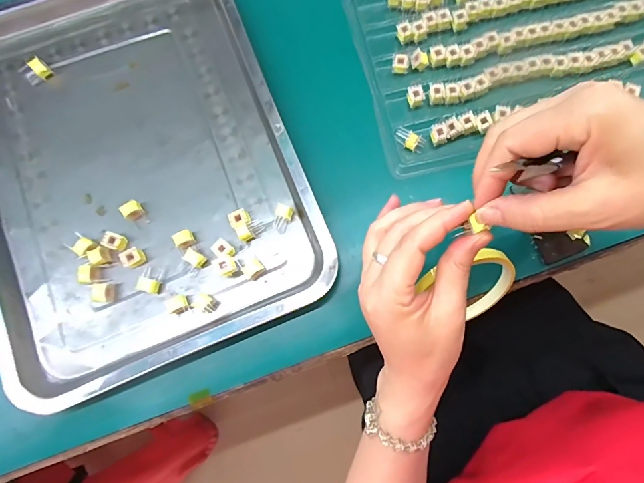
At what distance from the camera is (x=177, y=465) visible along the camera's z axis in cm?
89.4

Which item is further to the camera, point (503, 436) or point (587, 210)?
point (503, 436)

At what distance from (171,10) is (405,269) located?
0.382m

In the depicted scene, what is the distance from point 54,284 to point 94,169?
0.369 ft

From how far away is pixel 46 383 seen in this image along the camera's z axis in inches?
13.49

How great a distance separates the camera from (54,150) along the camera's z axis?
1.300 ft

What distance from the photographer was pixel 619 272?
1148 millimetres

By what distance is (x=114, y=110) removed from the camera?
40.1cm

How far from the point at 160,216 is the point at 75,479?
57.9 centimetres

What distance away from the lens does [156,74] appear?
40.2cm

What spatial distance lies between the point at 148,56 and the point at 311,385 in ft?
2.931

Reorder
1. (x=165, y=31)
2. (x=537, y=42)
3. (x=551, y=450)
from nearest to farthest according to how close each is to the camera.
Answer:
1. (x=551, y=450)
2. (x=537, y=42)
3. (x=165, y=31)

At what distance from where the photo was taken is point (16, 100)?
40.5 centimetres

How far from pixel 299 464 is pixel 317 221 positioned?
1.023 m

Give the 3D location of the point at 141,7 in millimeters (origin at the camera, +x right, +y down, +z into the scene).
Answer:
(-184, -242, 412)

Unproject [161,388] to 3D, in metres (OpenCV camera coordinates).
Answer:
(-0.132, 0.123, 0.332)

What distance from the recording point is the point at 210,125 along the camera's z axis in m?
0.387

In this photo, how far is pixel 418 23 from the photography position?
37.3 cm

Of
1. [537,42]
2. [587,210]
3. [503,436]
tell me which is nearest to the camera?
[587,210]

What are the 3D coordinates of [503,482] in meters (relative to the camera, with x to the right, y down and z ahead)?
(0.120, 0.158, 0.238)

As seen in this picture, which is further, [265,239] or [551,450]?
[265,239]

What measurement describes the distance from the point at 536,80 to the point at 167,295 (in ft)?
1.345

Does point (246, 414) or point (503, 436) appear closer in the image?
point (503, 436)
